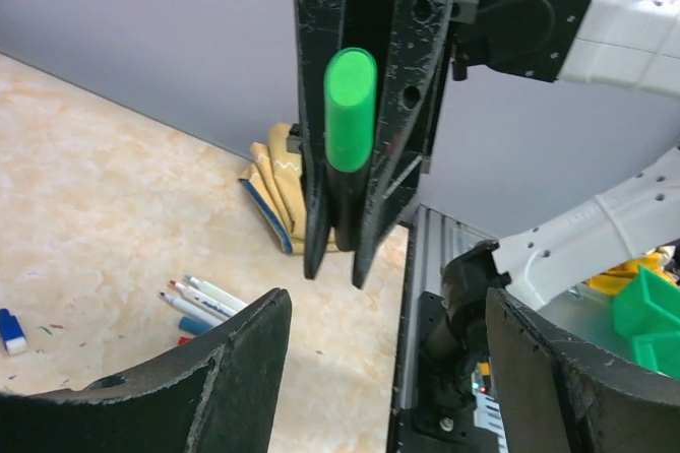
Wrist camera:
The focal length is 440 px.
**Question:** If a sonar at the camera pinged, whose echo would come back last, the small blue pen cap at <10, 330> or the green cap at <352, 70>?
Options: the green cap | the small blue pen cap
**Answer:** the small blue pen cap

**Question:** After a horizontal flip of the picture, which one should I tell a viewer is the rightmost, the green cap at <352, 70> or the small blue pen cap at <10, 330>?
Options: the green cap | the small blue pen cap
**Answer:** the small blue pen cap

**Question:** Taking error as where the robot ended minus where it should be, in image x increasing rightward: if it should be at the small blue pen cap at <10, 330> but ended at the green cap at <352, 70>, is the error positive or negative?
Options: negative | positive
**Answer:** positive

